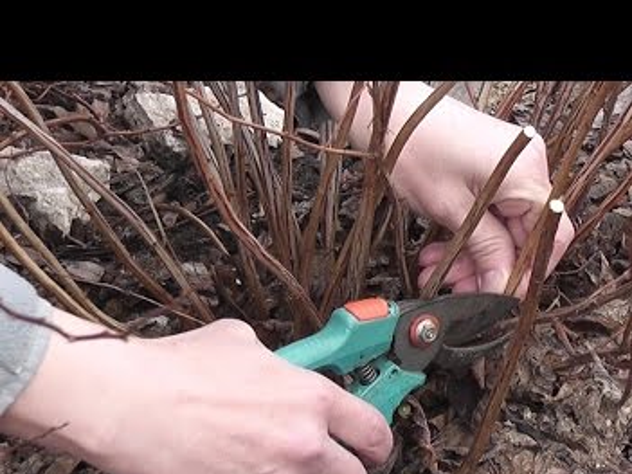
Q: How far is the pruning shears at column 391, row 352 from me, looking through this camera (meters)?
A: approximately 0.801 m
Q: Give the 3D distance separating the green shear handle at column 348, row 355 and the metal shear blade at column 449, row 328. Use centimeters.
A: approximately 6.4 cm
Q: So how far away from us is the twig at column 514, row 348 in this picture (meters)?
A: approximately 0.770 m
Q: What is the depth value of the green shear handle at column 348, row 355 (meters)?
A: approximately 0.776 m
